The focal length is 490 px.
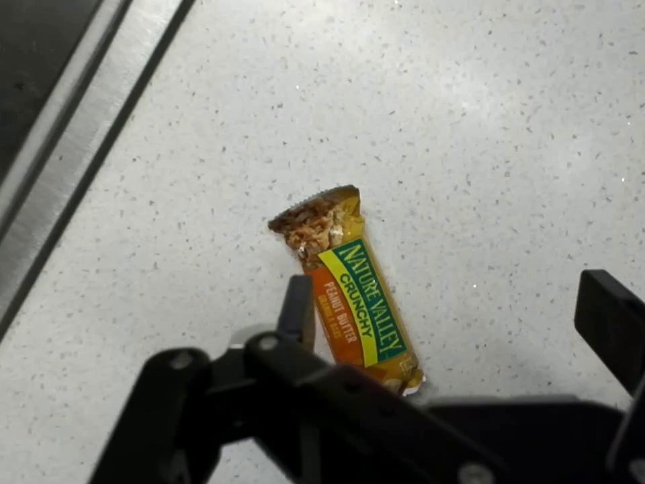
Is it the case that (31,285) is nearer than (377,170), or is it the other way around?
(377,170)

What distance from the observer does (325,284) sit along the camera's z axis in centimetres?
26.2

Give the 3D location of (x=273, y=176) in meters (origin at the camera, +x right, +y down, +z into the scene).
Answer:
(-0.028, -0.038, 0.286)

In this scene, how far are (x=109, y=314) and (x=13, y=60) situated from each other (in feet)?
0.538

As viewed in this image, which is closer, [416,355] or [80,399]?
[416,355]

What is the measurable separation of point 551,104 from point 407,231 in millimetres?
105

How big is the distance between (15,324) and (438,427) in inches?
12.13

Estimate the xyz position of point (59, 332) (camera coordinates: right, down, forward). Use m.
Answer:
(-0.157, 0.054, 0.306)

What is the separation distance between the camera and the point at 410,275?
0.279m

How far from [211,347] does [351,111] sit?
15.9 centimetres

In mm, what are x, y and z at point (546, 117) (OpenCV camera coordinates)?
(124, -69, 265)

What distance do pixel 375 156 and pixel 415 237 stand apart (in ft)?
0.169

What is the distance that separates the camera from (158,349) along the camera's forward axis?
0.299 metres

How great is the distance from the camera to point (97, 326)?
303 millimetres

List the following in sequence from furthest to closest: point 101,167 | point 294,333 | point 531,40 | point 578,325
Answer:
point 101,167 → point 531,40 → point 578,325 → point 294,333

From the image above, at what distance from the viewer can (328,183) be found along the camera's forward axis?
0.282 m

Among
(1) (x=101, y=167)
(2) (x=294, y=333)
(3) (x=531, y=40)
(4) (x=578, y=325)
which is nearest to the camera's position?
(2) (x=294, y=333)

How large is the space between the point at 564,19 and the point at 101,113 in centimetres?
26.7

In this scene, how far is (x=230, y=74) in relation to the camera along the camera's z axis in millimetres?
287

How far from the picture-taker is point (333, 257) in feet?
0.853

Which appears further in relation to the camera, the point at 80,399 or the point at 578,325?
the point at 80,399

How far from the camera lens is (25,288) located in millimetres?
308

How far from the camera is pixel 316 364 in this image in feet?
0.353
